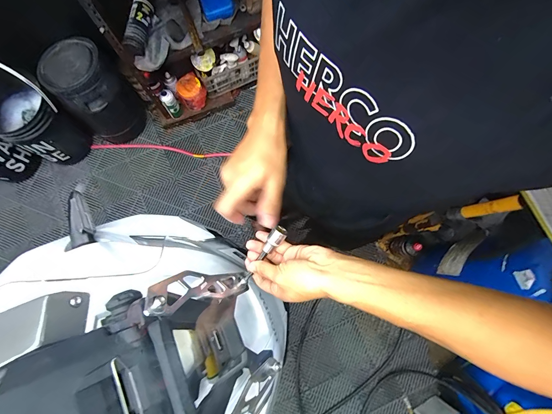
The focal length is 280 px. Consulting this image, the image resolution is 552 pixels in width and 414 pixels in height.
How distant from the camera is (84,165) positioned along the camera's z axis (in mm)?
1413

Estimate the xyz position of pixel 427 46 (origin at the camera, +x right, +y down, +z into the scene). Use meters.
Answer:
(0.084, -0.089, 0.163)

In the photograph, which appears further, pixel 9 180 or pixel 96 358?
pixel 9 180

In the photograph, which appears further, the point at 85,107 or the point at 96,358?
the point at 85,107

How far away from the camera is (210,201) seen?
1.406 m

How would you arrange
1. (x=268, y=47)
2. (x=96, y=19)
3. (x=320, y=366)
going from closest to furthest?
(x=268, y=47), (x=96, y=19), (x=320, y=366)

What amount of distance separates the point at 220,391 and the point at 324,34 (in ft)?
1.473

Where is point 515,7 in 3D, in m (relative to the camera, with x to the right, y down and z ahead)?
(0.107, -0.089, 0.134)

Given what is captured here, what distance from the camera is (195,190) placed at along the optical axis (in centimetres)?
140.4

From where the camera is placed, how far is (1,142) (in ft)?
3.771

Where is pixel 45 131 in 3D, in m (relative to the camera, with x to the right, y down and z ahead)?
(-0.982, -0.321, 1.135)

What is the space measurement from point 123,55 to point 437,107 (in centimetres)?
114.3

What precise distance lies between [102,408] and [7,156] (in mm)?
1493

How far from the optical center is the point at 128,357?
30.1 cm

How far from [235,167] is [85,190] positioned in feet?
4.481

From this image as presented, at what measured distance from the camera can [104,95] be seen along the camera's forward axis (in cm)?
113.5

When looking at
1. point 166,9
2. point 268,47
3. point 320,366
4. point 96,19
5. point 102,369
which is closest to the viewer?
point 102,369

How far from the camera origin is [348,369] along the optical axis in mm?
1256

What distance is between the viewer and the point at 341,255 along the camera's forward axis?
1.099ft

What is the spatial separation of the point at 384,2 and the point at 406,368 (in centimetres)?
146.9

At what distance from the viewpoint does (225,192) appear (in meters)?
0.339

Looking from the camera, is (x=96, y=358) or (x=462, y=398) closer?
(x=96, y=358)

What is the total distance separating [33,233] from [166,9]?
122.2 cm
